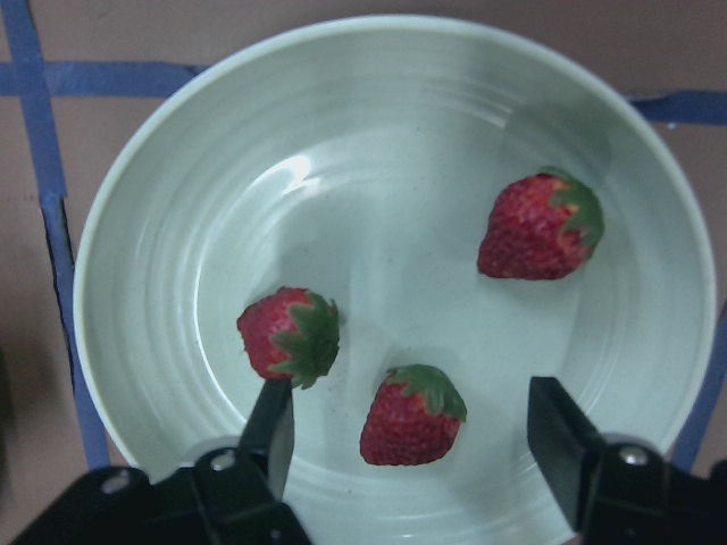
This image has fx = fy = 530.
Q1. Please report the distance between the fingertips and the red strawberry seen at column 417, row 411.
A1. 0.7 inches

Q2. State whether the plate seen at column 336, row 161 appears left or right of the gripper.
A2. Left

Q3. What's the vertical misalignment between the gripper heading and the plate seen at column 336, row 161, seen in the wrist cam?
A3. Up: 2.8 inches

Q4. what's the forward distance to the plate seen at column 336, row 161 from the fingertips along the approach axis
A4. 0.7 inches

